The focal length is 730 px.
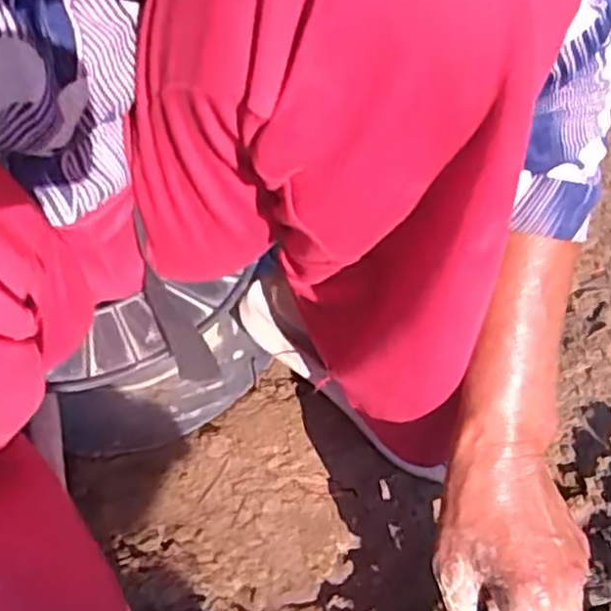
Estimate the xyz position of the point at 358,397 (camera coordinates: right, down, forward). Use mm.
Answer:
(34, 60, 465)

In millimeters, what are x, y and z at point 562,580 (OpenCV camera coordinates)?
(124, 135, 330)

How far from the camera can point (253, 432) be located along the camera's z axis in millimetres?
576

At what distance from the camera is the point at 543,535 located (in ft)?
1.120

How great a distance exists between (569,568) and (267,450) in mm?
280

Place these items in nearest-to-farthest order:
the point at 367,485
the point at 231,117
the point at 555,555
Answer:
the point at 231,117 → the point at 555,555 → the point at 367,485

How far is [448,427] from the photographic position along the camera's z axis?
1.471 feet

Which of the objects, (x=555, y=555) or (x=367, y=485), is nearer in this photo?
(x=555, y=555)

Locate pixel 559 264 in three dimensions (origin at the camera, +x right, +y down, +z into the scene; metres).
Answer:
(0.130, -0.021, 0.363)

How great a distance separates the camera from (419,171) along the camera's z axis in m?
0.273

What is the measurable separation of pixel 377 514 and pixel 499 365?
0.684 ft

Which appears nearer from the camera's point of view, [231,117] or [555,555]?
[231,117]

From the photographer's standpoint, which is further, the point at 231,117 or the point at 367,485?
the point at 367,485

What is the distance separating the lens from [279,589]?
496 mm

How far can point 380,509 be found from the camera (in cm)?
52.2

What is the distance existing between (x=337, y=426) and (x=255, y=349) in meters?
0.109

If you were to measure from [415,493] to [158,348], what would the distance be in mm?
209

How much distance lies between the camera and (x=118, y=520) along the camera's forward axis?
22.08 inches

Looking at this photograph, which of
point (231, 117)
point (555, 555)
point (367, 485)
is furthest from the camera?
point (367, 485)

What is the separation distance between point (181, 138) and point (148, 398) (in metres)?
0.348

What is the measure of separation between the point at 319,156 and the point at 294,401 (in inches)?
13.68

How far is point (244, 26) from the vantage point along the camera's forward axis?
0.236 m

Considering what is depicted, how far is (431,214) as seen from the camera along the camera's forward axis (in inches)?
11.87
